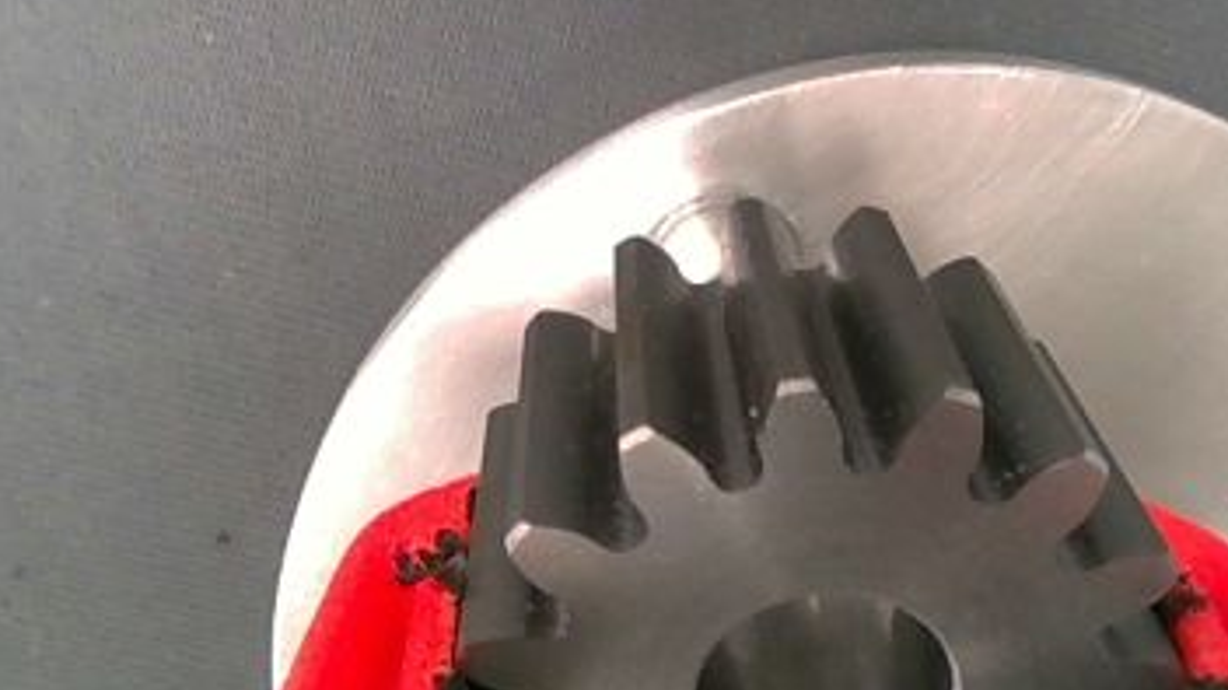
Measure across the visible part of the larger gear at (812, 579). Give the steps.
Actual span ≈ 4.0 cm
Endpoints: (470, 579), (1170, 579)
Span in pixels = 1170 − 470 = 700 px
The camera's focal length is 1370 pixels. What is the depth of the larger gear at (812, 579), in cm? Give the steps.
Distance = focal length × actual span ÷ span in pixels = 1370 × 4.0 ÷ 700 = 7.8 cm
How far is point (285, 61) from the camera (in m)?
0.132
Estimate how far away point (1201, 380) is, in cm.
14.4
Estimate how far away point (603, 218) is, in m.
0.133
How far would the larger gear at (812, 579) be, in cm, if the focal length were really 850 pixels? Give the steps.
Distance = focal length × actual span ÷ span in pixels = 850 × 4.0 ÷ 700 = 4.9 cm
